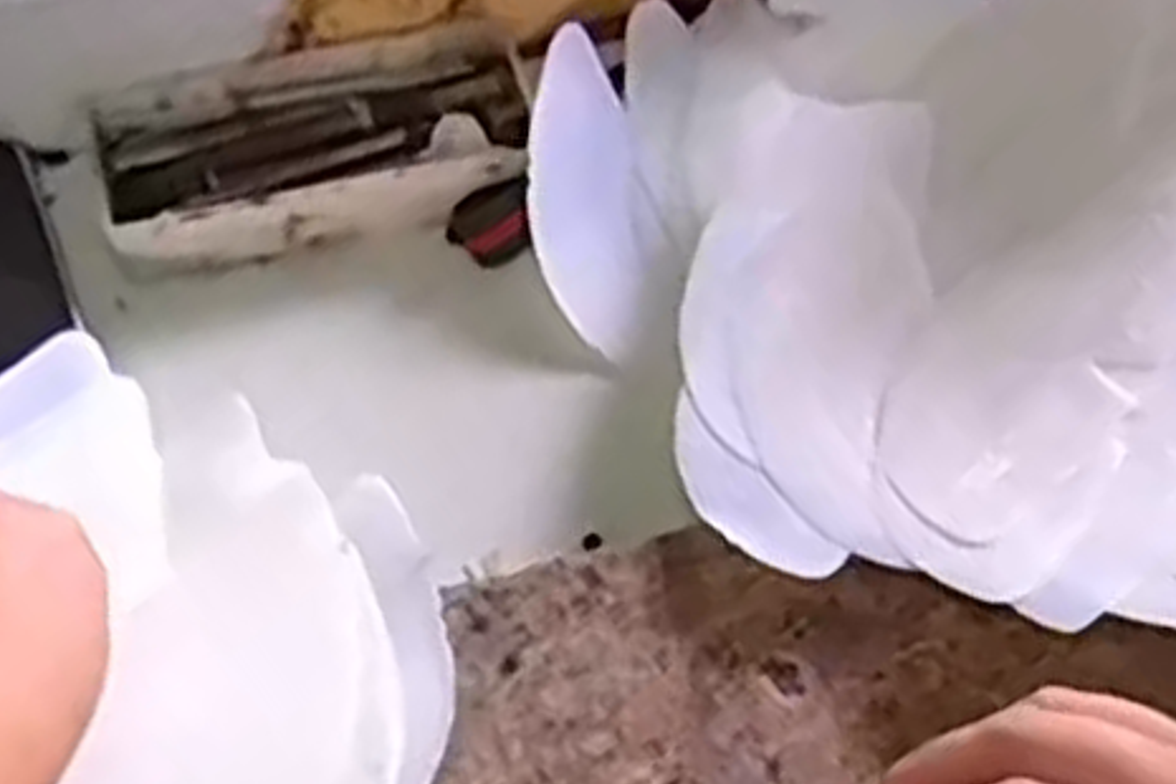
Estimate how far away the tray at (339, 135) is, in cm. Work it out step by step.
Opposite edges: (101, 190), (531, 105)
Real size ~ 14.8 cm
Size in the image = sqrt((531 - 101)**2 + (190 - 105)**2) = 438 px
Focal length ~ 1670 px
Depth = focal length * real size / size in the image = 1670 * 14.8 / 438 = 56.4 cm
